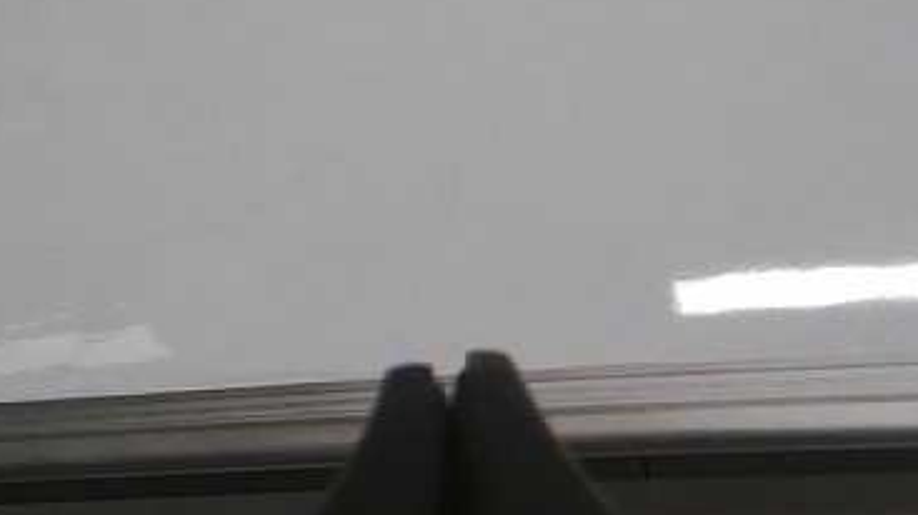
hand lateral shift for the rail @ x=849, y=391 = Right 9.5 centimetres
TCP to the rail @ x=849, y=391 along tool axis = 15.1 centimetres
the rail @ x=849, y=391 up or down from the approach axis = Down
